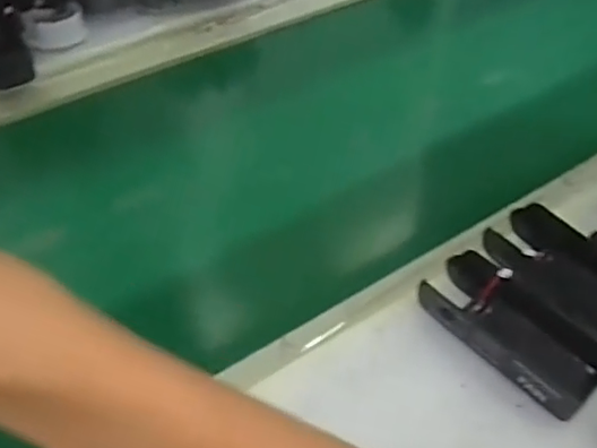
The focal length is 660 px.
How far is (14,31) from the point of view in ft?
1.909

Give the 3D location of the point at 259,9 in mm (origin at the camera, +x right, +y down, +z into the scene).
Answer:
(-39, -216, 661)

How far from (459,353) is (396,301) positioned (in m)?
0.048

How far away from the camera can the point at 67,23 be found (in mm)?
590

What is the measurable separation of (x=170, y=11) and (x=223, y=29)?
0.053 m

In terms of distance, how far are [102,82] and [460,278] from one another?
1.191ft

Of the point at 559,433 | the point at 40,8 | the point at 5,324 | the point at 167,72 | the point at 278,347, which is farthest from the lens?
the point at 167,72

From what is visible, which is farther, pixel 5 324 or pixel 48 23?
pixel 48 23

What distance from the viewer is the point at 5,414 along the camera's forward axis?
0.502 feet

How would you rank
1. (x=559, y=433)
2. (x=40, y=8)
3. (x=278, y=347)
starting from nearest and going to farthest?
(x=559, y=433) → (x=278, y=347) → (x=40, y=8)

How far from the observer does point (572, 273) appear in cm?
42.3

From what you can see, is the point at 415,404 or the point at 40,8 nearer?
the point at 415,404

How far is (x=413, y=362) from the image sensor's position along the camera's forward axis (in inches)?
14.98

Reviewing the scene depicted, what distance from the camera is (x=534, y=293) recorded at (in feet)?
1.339

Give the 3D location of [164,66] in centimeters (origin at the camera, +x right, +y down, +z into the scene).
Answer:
(-12.6, -14.8, 61.3)

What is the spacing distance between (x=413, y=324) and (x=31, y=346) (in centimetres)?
28.1

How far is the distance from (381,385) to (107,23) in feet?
1.451

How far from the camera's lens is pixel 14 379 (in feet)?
0.474

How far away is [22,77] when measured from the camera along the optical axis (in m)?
0.525

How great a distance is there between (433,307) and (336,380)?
2.95 inches

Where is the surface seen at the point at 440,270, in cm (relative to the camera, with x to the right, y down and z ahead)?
(9.1, 3.0, 42.4)

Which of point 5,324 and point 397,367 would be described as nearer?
point 5,324

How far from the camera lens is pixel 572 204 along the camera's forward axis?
474mm
